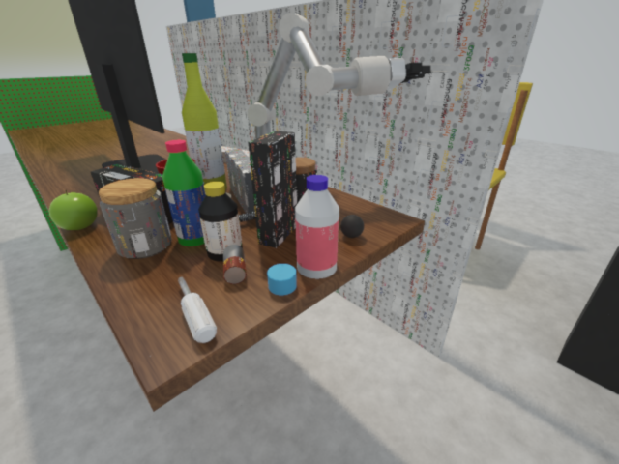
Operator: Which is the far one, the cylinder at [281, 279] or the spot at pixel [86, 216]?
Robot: Probably the spot at pixel [86, 216].
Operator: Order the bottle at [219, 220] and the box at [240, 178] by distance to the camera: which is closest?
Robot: The bottle is the nearer one.
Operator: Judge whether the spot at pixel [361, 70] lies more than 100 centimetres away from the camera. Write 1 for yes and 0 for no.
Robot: 0
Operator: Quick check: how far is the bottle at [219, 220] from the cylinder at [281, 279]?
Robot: Estimated: 14.0 centimetres.
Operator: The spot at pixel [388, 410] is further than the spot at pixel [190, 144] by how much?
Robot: Close to 25.3 centimetres.
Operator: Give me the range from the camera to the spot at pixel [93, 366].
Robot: Around 111.7 centimetres.
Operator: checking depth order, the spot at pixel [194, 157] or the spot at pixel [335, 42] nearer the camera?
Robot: The spot at pixel [194, 157], by the look of it.
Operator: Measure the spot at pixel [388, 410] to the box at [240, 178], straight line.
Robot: About 83.1 centimetres.
